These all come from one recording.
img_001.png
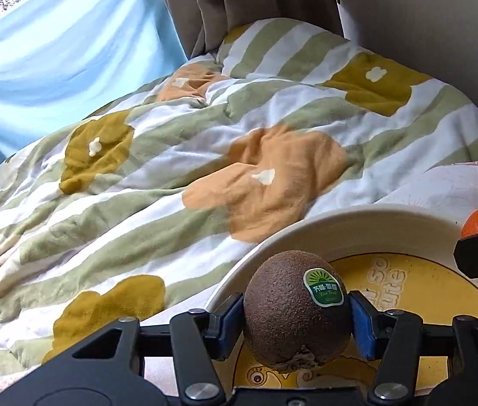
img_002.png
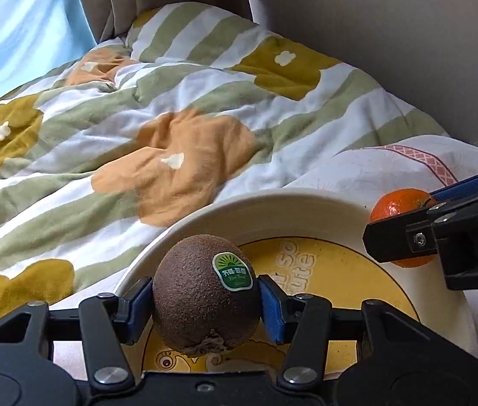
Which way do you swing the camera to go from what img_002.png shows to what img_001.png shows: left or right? left
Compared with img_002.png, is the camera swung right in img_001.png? no
